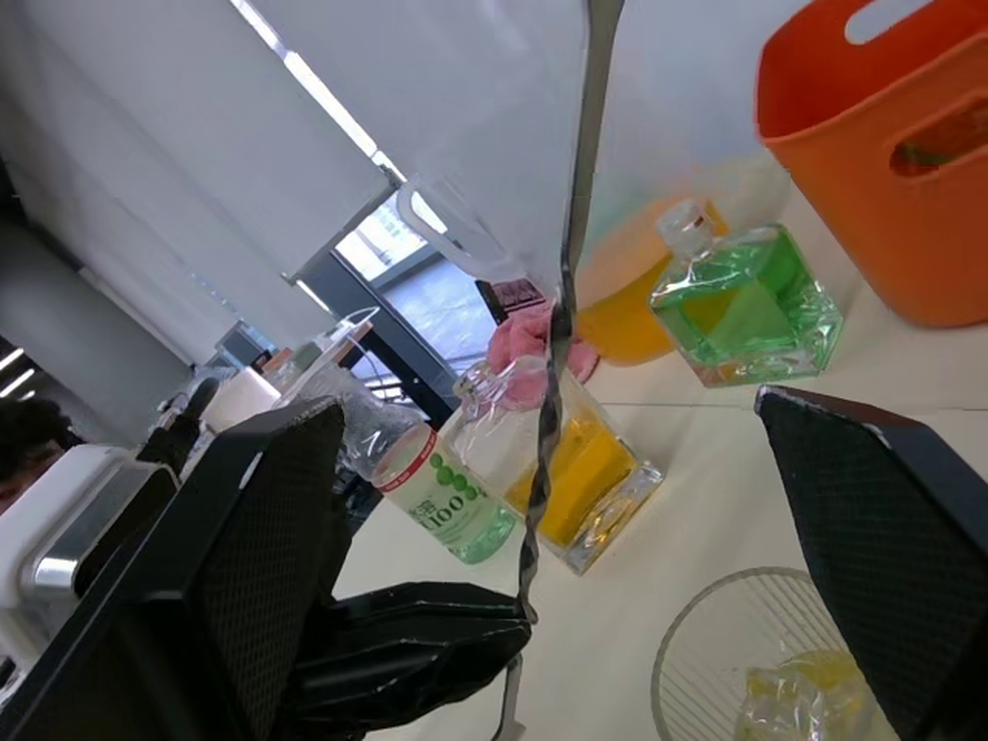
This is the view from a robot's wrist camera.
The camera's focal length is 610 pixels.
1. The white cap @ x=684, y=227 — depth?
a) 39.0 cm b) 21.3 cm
a
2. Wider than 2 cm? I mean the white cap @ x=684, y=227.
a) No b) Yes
b
